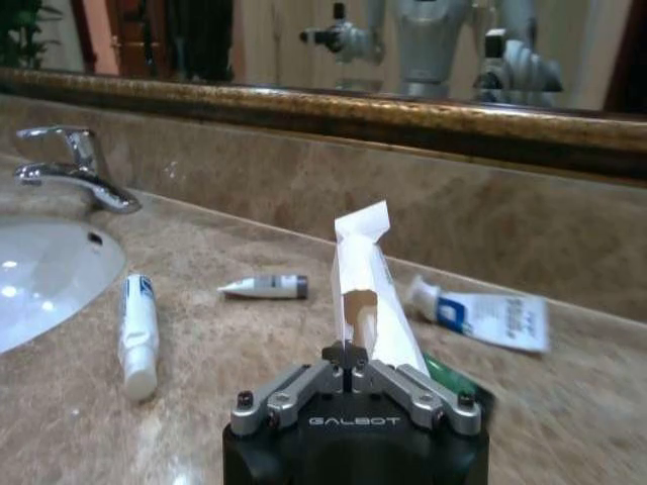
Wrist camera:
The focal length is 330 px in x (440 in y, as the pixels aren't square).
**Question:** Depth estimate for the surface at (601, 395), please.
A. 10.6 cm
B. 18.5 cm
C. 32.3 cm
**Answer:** C. 32.3 cm

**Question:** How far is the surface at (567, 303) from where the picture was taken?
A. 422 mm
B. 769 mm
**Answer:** A. 422 mm

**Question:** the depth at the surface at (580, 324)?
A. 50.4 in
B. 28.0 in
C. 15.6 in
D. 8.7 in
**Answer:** C. 15.6 in

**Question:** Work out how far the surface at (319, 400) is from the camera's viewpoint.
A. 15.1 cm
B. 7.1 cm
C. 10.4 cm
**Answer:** A. 15.1 cm

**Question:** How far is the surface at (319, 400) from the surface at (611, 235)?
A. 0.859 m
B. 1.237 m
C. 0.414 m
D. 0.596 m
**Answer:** C. 0.414 m

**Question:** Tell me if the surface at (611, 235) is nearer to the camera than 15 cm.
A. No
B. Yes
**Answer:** A. No

